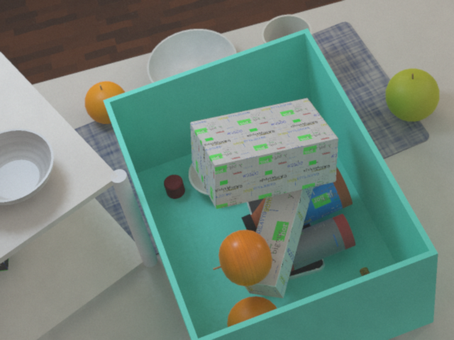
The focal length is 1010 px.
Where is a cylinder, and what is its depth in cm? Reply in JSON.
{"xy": [174, 186], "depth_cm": 144.7}
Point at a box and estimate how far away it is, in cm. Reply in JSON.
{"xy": [263, 152], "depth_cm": 123.0}
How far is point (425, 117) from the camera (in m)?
1.47
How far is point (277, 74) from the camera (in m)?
1.44
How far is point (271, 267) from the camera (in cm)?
123.9
